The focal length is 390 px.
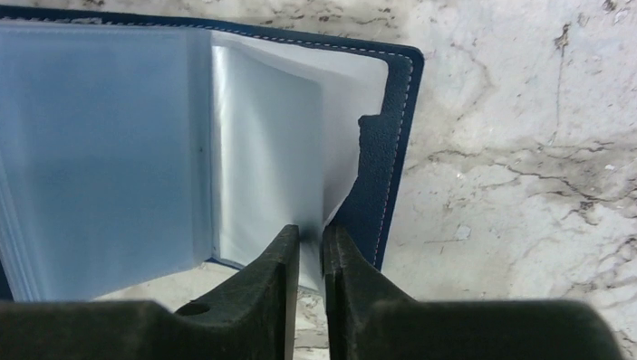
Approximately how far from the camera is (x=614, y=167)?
0.154 meters

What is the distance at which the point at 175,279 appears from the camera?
18.9 cm

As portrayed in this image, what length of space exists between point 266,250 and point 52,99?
0.079 m

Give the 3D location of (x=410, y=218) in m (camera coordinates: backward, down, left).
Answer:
(-0.169, 0.017, -0.040)

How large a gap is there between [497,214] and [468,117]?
0.154ft

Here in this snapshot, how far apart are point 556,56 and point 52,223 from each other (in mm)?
182

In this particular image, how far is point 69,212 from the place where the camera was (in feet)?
0.429

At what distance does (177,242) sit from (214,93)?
0.200ft

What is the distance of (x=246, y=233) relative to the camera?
16.7 centimetres

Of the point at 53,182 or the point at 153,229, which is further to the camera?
the point at 153,229

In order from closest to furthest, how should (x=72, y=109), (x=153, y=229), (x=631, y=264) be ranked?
(x=72, y=109) < (x=153, y=229) < (x=631, y=264)

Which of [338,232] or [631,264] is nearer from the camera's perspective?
[338,232]

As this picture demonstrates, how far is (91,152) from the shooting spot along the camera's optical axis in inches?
5.10

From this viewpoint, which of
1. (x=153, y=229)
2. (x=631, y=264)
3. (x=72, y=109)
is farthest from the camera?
(x=631, y=264)

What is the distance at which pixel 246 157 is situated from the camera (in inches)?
6.07

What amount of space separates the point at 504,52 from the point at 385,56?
0.141 ft

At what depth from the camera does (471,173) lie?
0.159m

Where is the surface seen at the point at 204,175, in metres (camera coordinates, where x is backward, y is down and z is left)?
(-0.156, -0.002, 0.045)

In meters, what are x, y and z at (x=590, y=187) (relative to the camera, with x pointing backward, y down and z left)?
(-0.159, 0.003, -0.113)

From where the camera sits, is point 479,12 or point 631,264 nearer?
point 479,12

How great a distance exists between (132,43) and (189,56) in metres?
0.019

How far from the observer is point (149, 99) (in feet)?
0.440

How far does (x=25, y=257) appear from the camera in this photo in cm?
12.7
